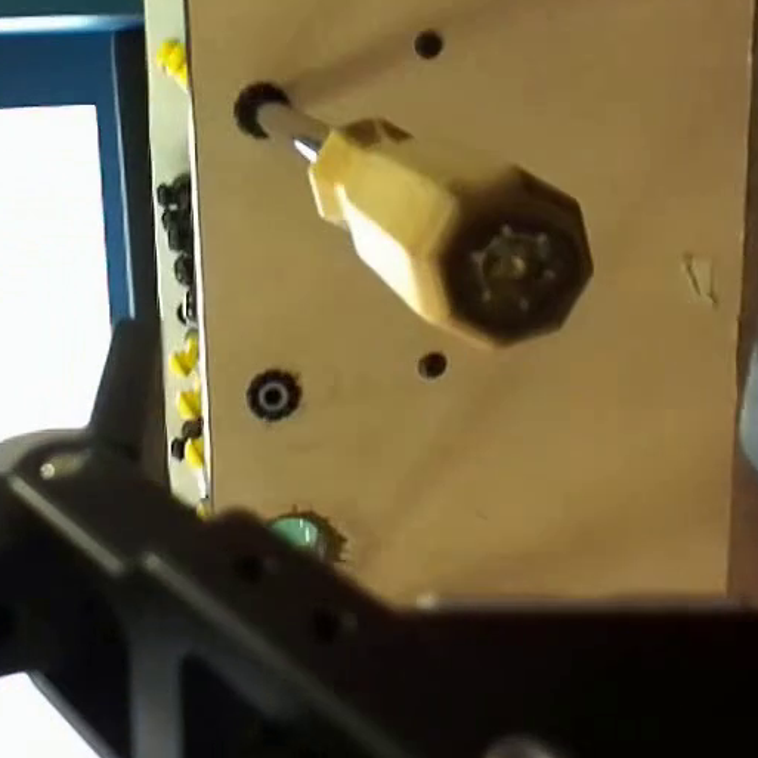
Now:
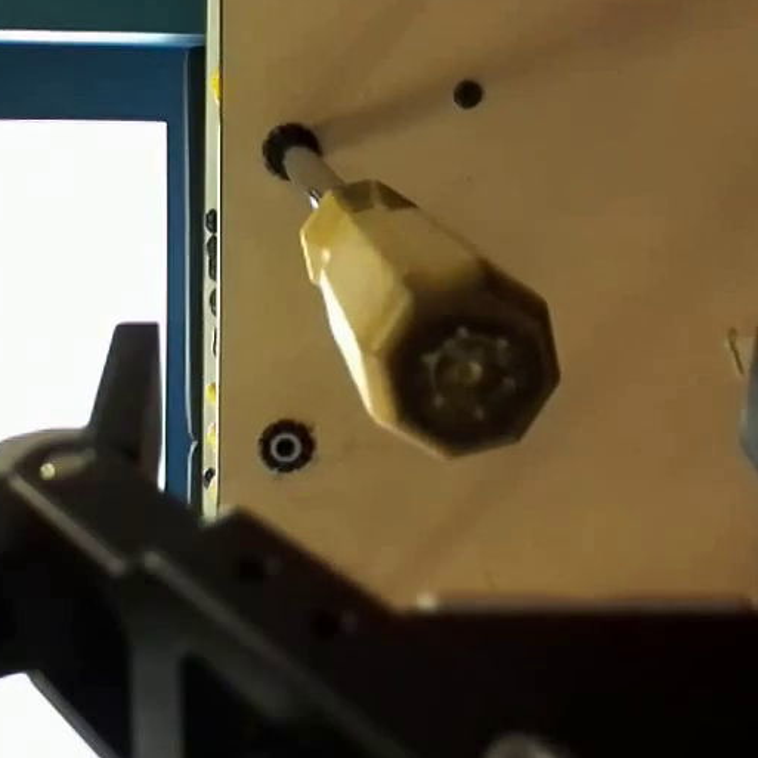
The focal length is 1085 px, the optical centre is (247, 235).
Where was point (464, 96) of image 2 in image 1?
[425, 47]
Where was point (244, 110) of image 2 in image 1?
[213, 71]
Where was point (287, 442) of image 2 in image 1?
[274, 391]
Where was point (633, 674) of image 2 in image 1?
on the gripper
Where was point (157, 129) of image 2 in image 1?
[87, 114]
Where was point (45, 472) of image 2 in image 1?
on the gripper
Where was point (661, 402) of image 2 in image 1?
[625, 329]
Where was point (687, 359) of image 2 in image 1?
[648, 287]
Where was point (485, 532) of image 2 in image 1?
[468, 466]
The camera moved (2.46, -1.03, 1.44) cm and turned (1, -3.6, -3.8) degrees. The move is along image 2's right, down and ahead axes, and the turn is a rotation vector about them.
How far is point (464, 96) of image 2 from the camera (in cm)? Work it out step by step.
In image 1: (425, 47)
Lens distortion: small
Corrected for the turn = (425, 47) rotated by (-1, 3.6, 3.8) degrees = (507, 79)
Shift in x = 507 − 464 = 43 px
Pixels from centre = 507 − 247 = 260 px
Depth = (focal length × move right − pixels from centre × move ahead) ÷ shift = (1085 × 2.46 − 260 × 1.44) ÷ 43 = (2669.1 − 374.4) ÷ 43 = 2294.7 ÷ 43 = 53.4 cm
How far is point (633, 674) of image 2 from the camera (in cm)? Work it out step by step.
In image 1: it moves with the camera, so can't triangulate
Estimated depth ≈ 8.8 cm
